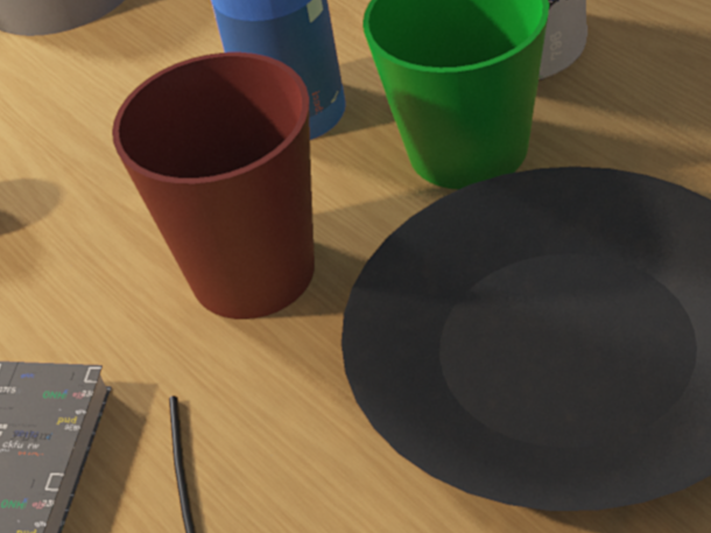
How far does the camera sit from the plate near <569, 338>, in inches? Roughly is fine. About 24in.
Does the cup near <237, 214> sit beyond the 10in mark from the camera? yes
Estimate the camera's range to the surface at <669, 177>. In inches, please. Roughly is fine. Its depth is about 27in.
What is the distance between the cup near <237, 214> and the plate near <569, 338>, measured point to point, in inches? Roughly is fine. My estimate is 6in.
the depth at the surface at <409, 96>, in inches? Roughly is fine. Somewhere near 26in.
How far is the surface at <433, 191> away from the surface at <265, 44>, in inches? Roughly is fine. Roughly 4in in a straight line.
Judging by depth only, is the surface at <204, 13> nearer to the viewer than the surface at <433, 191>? no
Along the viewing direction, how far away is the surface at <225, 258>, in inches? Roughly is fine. 24in or so.
